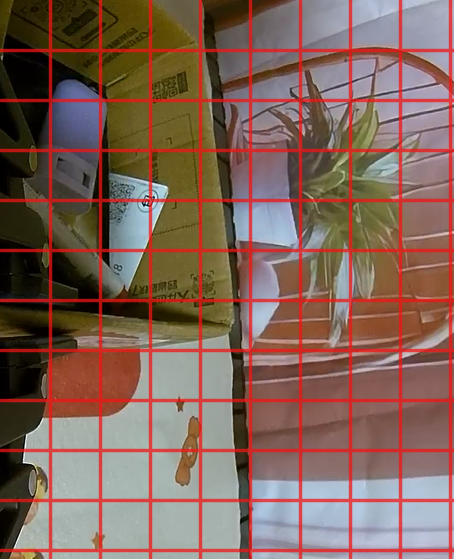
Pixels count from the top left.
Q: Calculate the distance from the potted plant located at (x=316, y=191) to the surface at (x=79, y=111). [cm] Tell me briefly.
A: Around 34.4 centimetres.
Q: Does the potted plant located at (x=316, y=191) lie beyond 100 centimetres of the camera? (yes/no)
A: no
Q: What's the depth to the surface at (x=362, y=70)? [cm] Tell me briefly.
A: Roughly 52.3 centimetres.
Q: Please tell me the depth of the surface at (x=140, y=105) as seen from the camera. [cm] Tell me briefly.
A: Approximately 27.2 centimetres.
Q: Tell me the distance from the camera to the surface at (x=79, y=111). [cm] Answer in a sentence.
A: The surface at (x=79, y=111) sits about 22.7 centimetres away.
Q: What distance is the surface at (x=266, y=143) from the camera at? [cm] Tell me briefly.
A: 57.0 centimetres, roughly.
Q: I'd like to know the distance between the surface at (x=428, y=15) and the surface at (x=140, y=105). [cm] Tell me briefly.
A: Best guess: 47.0 centimetres.
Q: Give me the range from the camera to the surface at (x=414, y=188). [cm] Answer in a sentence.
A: Its depth is about 45.9 centimetres.
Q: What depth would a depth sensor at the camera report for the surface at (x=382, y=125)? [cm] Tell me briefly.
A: 49.3 centimetres, roughly.
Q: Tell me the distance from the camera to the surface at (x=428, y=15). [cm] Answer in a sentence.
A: The surface at (x=428, y=15) sits about 48.9 centimetres away.
